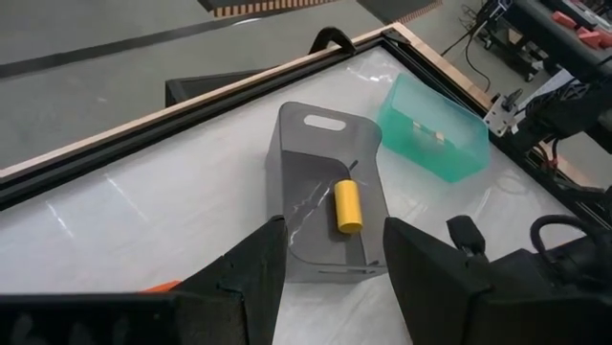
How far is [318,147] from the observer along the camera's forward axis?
1.411 ft

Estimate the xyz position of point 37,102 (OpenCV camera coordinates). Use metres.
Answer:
(-1.087, -0.293, 1.229)

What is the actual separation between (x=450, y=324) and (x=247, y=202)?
316 millimetres

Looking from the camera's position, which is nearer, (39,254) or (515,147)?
(39,254)

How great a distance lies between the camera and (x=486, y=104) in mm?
712

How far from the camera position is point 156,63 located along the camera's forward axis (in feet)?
5.089

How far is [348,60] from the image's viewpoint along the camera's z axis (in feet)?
2.016

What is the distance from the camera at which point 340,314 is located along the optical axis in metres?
0.332

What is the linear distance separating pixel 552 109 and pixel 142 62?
165.4 cm

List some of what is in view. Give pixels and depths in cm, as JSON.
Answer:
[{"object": "yellow block", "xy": [348, 205], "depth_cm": 37.4}]

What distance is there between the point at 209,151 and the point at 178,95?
1.893 ft

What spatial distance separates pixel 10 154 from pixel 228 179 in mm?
1197

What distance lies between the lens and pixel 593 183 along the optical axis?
69.8 centimetres

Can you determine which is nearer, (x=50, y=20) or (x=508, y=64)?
(x=50, y=20)

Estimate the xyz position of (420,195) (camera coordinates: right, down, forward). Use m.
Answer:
(0.173, 0.030, 0.479)

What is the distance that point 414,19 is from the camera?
9.869 ft

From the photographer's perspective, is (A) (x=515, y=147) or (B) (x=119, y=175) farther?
(A) (x=515, y=147)

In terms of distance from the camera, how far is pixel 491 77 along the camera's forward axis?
295.3cm
